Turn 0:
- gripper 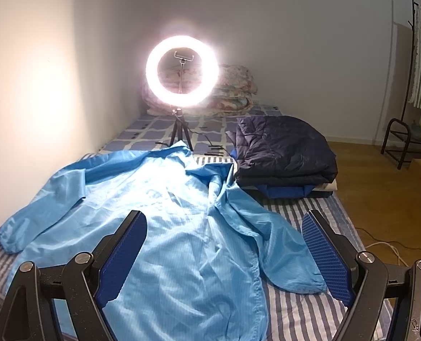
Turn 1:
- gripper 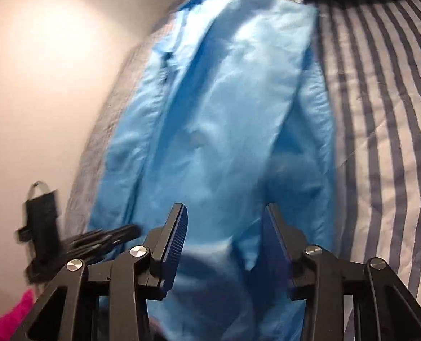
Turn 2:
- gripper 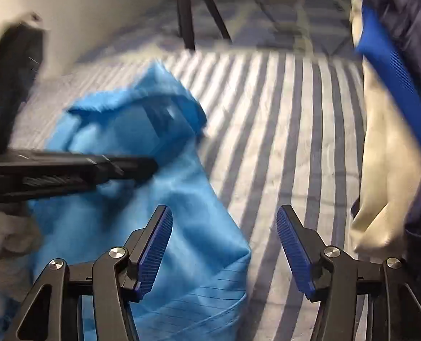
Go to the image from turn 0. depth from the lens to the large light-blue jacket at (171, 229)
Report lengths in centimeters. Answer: 51.3 cm.
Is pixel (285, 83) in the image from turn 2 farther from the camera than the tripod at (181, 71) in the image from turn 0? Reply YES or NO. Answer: NO.
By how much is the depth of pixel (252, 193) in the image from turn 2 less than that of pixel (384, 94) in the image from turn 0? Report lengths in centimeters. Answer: 152.6 cm.
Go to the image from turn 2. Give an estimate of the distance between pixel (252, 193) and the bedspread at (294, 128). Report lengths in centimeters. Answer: 9.1 cm.
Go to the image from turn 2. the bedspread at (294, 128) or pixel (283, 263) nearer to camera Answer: Pixel (283, 263).
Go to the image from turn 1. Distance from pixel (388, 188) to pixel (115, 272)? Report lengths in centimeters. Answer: 16.9 cm.
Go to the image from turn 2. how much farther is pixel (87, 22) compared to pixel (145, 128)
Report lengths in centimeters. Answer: 32.8 cm.
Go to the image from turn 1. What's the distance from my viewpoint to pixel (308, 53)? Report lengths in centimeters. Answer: 20.8 cm.
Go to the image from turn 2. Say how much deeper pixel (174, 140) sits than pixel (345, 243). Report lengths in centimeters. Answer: 6.8 cm.
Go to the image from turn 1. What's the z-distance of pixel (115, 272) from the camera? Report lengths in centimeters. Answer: 7.0 cm.
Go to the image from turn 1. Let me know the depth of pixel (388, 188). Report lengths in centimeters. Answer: 12.3 cm.
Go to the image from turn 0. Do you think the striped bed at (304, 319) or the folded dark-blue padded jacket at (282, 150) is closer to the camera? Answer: The striped bed.
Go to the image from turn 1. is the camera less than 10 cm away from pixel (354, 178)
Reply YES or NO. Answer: NO.
